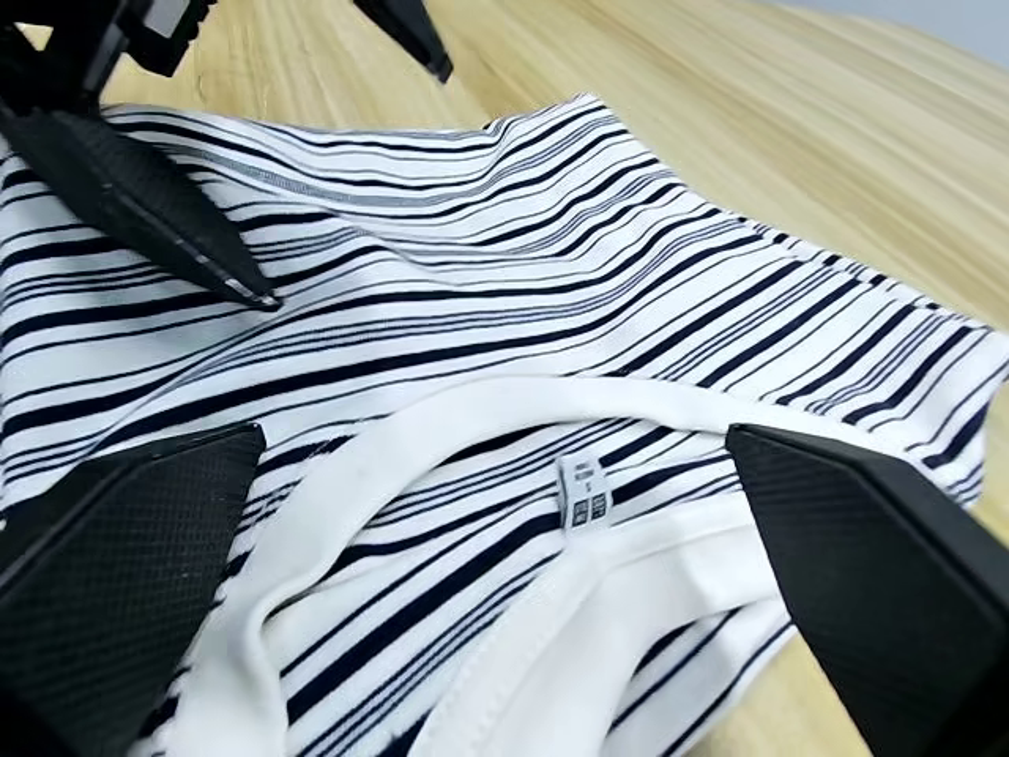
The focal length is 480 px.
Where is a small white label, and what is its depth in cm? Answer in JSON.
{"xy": [587, 497], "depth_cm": 11.7}
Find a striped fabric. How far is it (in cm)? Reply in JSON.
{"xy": [530, 245], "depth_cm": 18.4}
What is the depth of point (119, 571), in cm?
5.9
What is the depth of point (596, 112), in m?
0.24
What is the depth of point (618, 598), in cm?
10.2
